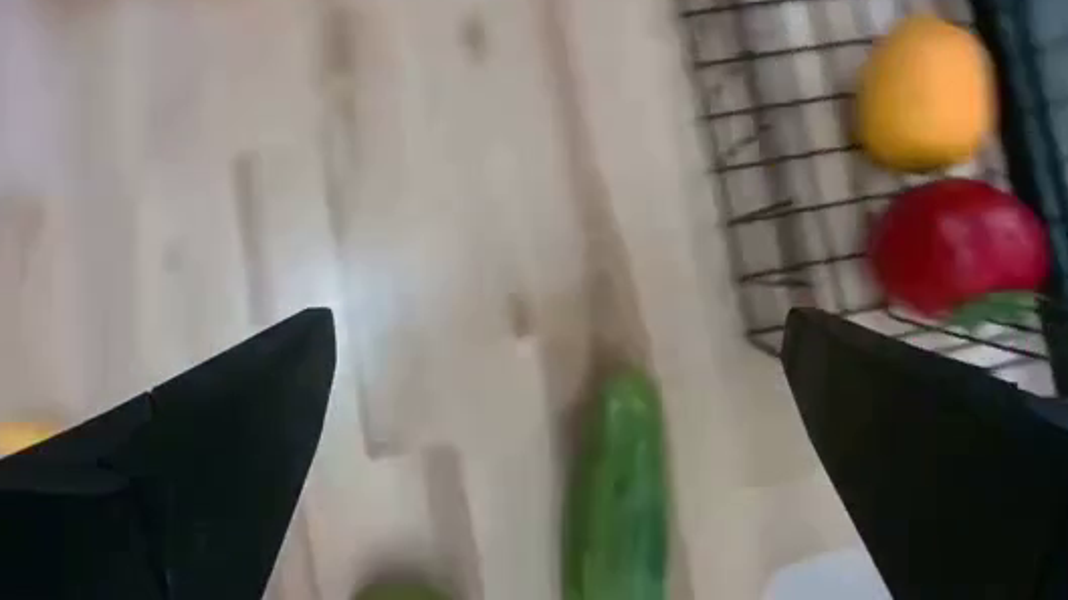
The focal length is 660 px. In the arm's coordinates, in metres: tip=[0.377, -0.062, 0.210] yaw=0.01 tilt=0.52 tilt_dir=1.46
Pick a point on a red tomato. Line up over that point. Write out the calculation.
Red tomato: pixel (957, 249)
Going straight down, the gripper lands at: (505, 335)
Offset right in the image: about 0.195 m
Offset up in the image: about 0.037 m
Image right, in the arm's axes = (cos(yaw), sin(yaw)) = (cos(0.01), sin(0.01)) = (1.000, 0.010)
Image up, in the arm's axes = (-sin(yaw), cos(yaw)) = (-0.010, 1.000)
Move = offset right * image right + offset up * image up = 0.195 * (1.000, 0.010) + 0.037 * (-0.010, 1.000) = (0.195, 0.039) m
New position = tip + move = (0.377, -0.062) + (0.195, 0.039) = (0.572, -0.023) m
Length of the move = sqrt(0.195^2 + 0.039^2) = 0.199 m
Lined up to begin with (within 0.02 m)? 0.199 >= 0.02, so no
